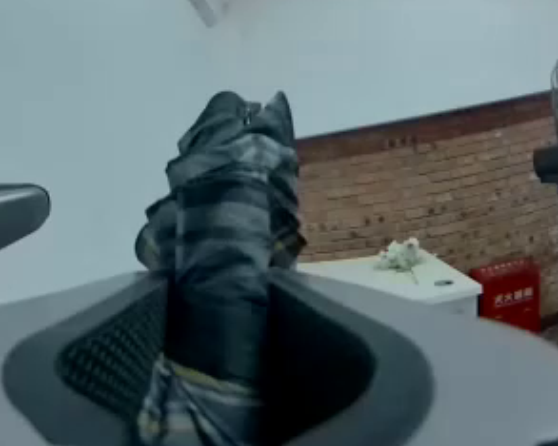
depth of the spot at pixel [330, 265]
About 144 cm
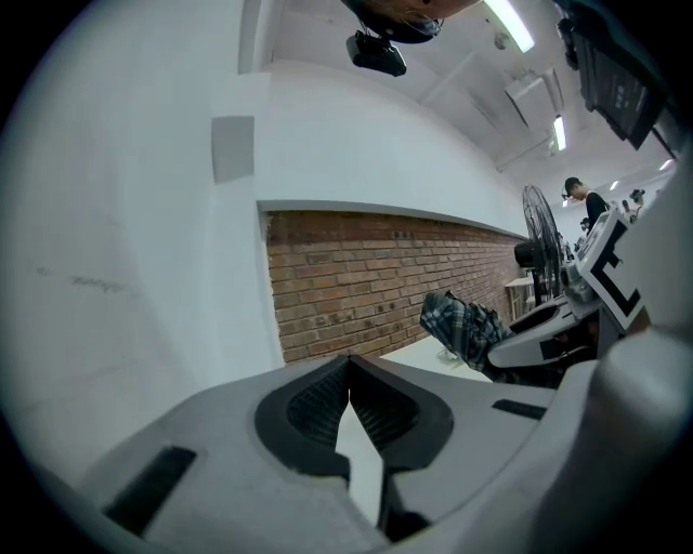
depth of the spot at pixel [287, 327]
About 67 cm
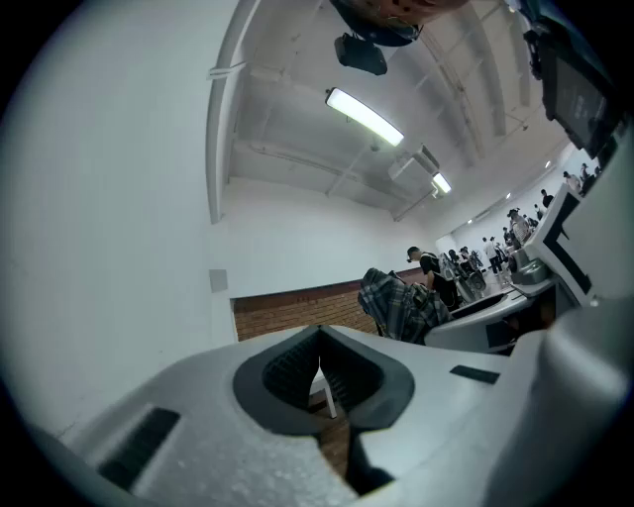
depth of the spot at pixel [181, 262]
About 53 cm
